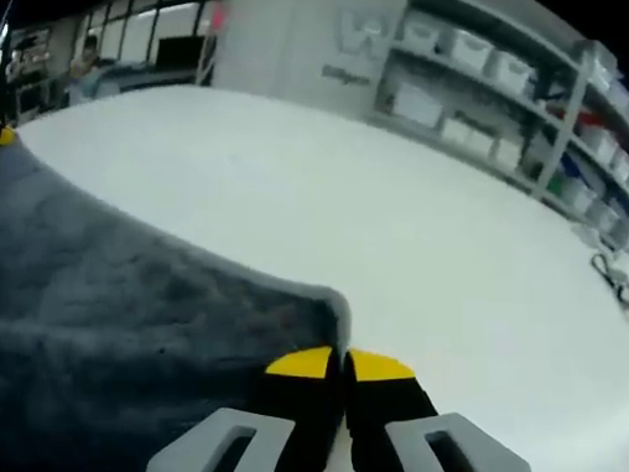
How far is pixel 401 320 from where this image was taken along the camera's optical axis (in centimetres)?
15.2

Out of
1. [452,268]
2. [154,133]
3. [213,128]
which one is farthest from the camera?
[213,128]

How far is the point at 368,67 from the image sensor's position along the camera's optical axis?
1976mm

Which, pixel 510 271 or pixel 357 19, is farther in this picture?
pixel 357 19

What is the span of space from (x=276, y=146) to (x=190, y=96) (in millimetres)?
515

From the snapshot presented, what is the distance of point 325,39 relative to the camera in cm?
191.9

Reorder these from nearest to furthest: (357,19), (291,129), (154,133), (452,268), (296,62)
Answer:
(452,268), (154,133), (291,129), (357,19), (296,62)

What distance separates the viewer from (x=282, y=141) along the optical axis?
1.302 feet

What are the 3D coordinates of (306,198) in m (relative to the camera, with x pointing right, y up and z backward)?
(-0.008, 0.036, -0.254)

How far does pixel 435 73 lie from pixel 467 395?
2.48 metres

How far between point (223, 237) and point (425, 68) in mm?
2428

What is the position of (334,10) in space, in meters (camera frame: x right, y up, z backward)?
(0.138, 2.056, -1.743)

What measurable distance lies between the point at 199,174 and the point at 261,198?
0.08m

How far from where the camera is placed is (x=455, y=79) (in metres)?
1.78

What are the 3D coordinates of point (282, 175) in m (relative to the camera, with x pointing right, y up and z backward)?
(-0.036, 0.067, -0.288)

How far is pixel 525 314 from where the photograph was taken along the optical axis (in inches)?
6.87

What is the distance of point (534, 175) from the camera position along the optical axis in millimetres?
1878

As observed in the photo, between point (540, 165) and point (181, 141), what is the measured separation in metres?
2.88

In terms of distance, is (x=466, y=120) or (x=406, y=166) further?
(x=466, y=120)

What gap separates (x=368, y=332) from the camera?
0.14 m

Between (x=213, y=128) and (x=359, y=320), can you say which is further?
(x=213, y=128)

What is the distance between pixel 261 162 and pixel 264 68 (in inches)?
96.08

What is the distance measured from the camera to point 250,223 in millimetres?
201
